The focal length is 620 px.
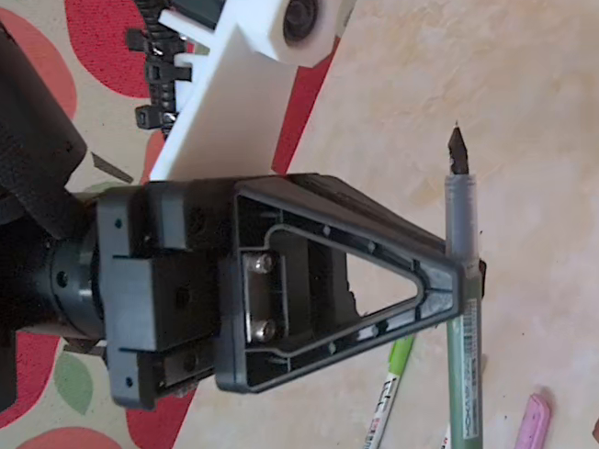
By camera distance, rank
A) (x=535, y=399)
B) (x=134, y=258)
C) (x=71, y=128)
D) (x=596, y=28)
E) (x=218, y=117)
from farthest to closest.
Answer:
1. (x=596, y=28)
2. (x=535, y=399)
3. (x=71, y=128)
4. (x=218, y=117)
5. (x=134, y=258)

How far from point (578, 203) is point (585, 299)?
0.066 m

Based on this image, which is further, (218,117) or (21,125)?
(21,125)

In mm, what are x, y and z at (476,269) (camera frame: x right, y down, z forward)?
(56, 13, 187)

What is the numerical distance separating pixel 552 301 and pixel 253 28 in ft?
0.868

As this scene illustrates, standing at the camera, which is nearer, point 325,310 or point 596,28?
point 325,310

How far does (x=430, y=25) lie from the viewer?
61.5 cm

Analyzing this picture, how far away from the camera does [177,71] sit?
0.792ft

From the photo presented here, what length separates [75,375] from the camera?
0.745 metres

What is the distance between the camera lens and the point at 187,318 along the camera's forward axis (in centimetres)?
21.3

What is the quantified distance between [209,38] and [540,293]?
270mm

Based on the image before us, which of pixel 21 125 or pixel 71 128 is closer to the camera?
pixel 21 125

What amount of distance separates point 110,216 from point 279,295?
54 mm

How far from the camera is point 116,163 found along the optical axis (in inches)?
28.99

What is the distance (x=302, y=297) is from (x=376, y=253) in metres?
0.034

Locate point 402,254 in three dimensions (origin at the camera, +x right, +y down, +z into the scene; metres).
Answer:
(0.033, 0.009, 0.193)

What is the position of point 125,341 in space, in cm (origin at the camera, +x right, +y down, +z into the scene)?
(-4.8, 3.3, 21.1)

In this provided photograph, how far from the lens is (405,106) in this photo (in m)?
0.599

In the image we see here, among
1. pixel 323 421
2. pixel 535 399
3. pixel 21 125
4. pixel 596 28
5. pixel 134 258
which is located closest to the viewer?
pixel 134 258

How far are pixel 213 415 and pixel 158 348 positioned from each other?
0.507 meters

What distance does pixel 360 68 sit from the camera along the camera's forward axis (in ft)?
2.288

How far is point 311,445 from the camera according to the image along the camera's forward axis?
21.21 inches

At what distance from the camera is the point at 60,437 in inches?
29.45
